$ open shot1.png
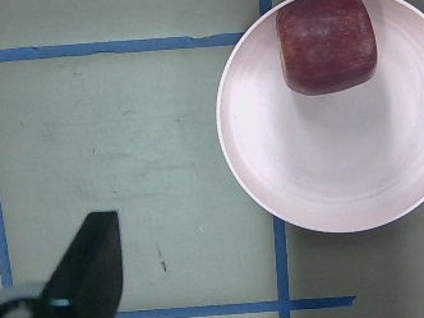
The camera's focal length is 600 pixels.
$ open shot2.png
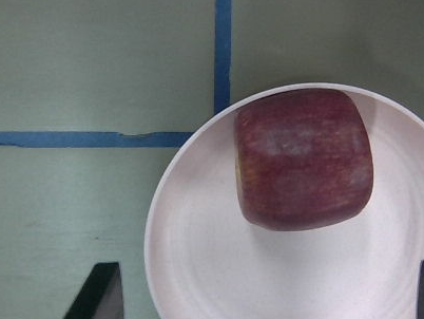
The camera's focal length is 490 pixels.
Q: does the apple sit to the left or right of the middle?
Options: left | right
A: right
